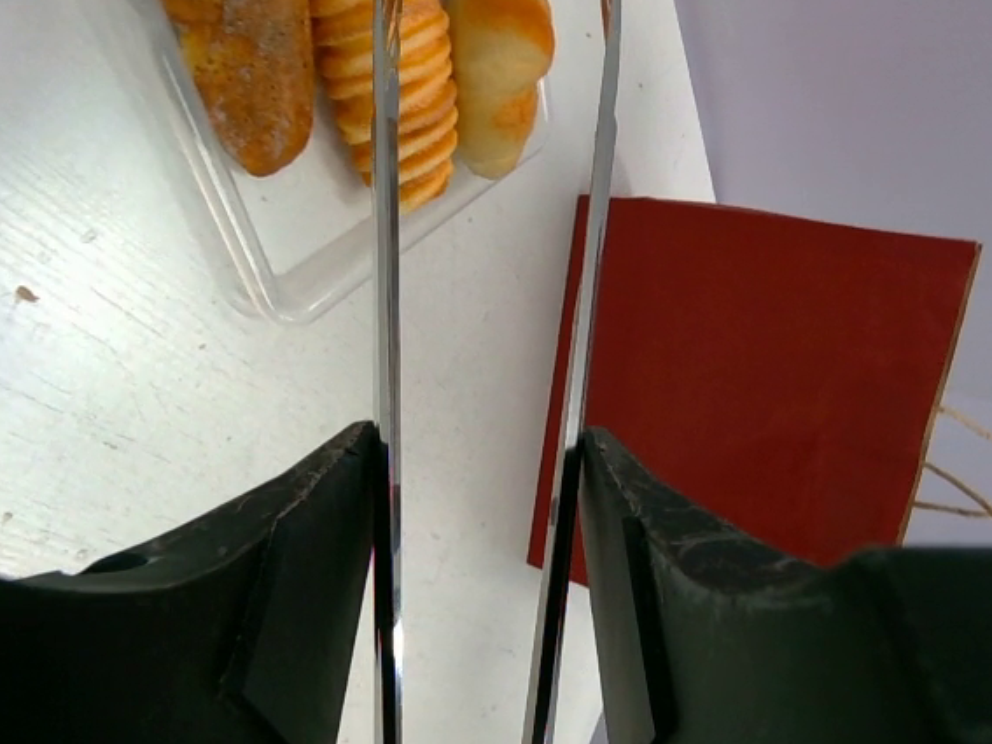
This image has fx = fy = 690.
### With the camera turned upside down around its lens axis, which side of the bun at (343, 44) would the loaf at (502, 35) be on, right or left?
left

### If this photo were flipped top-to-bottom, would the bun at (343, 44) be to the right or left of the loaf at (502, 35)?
left

